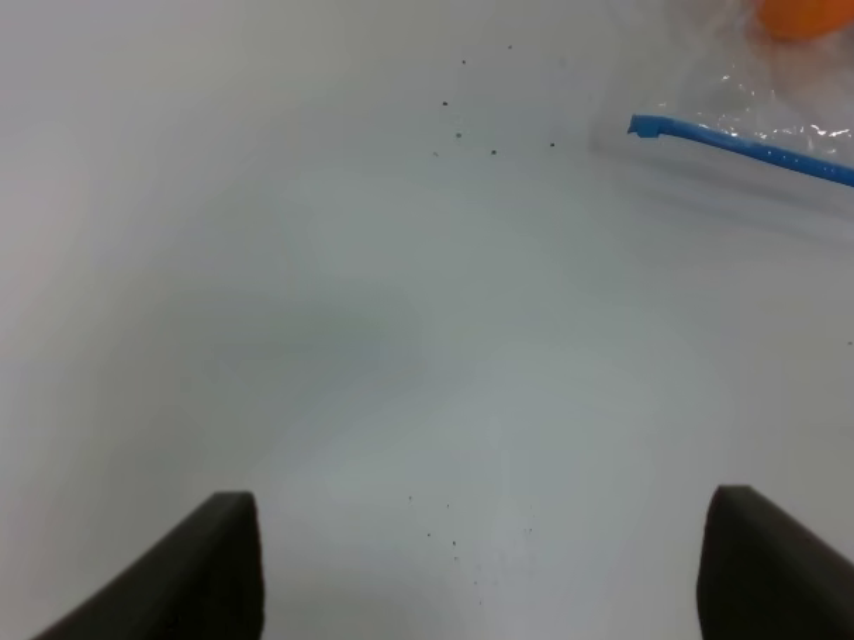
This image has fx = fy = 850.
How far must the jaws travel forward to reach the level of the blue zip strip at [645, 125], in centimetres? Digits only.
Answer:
39.0
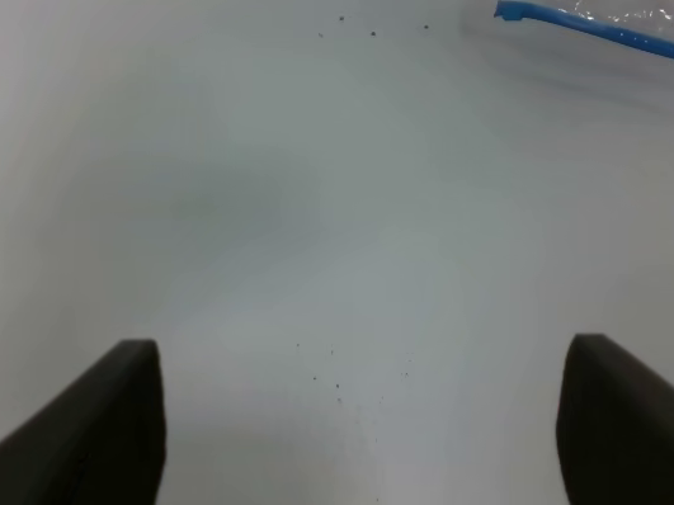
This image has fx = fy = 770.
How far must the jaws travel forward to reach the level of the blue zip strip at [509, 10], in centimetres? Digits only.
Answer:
38.9
